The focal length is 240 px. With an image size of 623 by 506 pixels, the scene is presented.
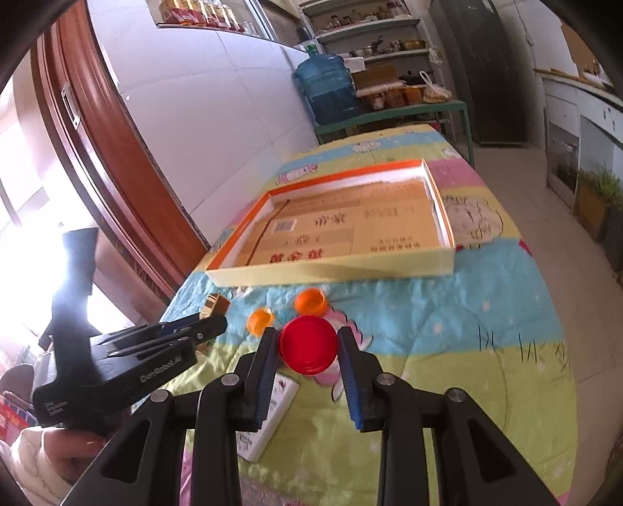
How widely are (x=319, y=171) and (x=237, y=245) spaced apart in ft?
0.959

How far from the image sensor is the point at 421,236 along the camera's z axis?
24.4 centimetres

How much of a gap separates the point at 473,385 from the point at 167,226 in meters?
0.472

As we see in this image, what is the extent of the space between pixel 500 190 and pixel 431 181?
1.267 metres

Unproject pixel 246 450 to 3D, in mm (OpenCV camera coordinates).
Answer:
(-46, 132, 137)

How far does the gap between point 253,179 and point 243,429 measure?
2.076ft

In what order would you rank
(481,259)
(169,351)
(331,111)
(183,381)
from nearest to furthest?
1. (169,351)
2. (481,259)
3. (183,381)
4. (331,111)

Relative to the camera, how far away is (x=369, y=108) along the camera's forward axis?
99.7 centimetres

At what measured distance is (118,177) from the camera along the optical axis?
0.275m

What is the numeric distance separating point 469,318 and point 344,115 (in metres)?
1.202

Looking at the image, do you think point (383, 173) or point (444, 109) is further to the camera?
point (444, 109)

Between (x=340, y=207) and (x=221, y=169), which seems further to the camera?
(x=221, y=169)

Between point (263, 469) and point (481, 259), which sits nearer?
point (263, 469)

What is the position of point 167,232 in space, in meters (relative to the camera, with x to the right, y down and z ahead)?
(-0.253, -0.071, 0.371)

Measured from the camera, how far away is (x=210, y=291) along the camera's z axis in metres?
0.324

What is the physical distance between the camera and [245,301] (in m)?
0.275

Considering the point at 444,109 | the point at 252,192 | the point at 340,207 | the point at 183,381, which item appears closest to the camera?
the point at 183,381

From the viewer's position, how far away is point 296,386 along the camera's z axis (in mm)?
172

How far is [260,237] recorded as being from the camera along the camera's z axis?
368 millimetres

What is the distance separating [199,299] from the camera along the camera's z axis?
1.060 ft

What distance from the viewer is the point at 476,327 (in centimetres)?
15.1

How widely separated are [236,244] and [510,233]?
0.379 meters

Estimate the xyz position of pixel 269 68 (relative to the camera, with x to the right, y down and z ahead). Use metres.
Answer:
(-0.163, -0.849, 0.714)
